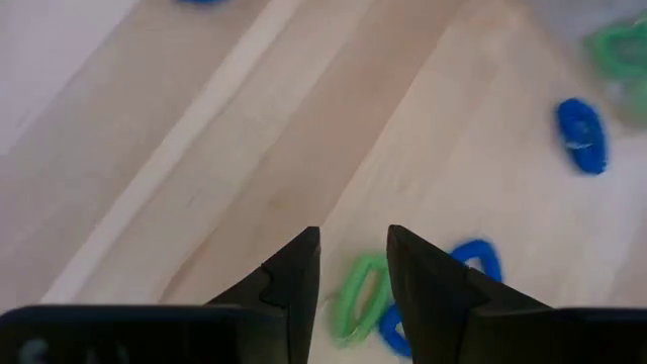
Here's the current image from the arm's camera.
| the blue keychain at x=477, y=248 offset left or right (mm; count right as positive) | +90 |
| the blue keychain at x=477, y=248 up/down offset (gripper frame) (mm; use signs: + is down) | +57 |
| depth at the blue keychain at x=477, y=248 (mm) | 216 |
| the green keychain at x=351, y=332 distance from fingertips (mm) | 104 |
